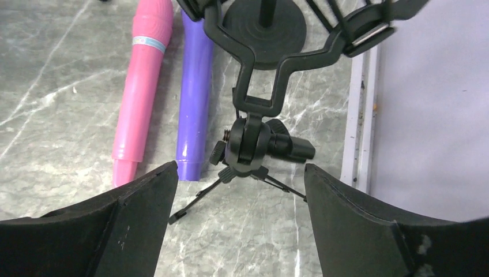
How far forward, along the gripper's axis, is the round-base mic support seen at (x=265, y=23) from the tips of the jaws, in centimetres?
about 22.3 centimetres
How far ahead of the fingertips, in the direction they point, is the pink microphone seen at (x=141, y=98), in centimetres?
about 13.0 centimetres
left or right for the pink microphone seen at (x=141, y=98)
left
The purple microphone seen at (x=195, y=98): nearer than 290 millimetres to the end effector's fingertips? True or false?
true
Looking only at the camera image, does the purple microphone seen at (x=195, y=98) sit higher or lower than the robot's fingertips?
higher
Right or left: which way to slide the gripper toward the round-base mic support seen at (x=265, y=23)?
right
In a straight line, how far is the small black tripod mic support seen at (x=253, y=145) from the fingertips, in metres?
about 0.048 metres
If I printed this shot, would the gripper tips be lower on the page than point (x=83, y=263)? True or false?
false
